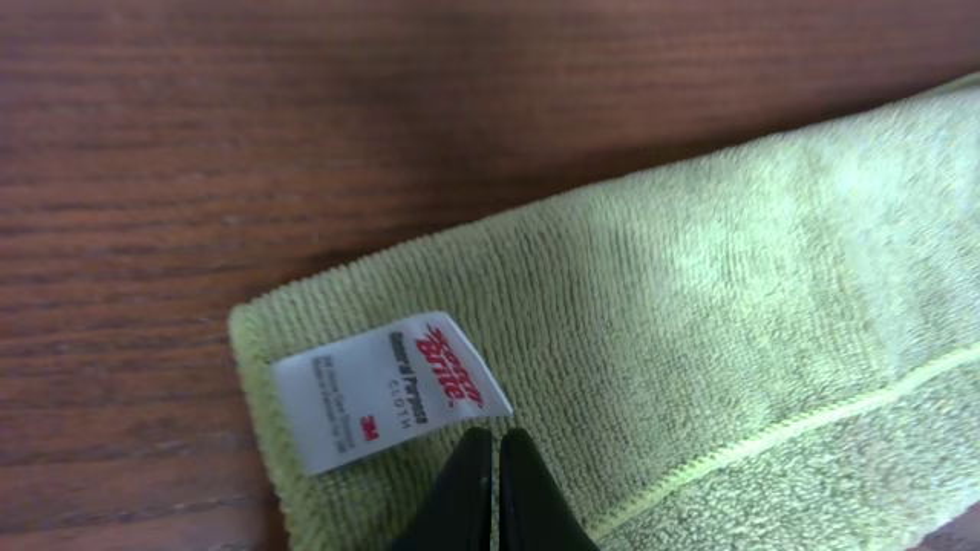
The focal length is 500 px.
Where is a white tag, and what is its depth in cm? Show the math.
Location: (395, 381)
Edge pixels: (288, 417), (481, 359)
Span in the image = √((481 − 288)² + (417 − 359)²) = 202 px
Real span ≈ 4.2 cm
Distance = focal length × real span / span in the image = 500 × 4.2 / 202 = 10.4 cm
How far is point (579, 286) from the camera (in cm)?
11.9
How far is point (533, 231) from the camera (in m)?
0.12
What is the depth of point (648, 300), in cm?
12.3
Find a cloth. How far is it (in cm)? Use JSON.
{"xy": [715, 308], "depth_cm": 12.8}
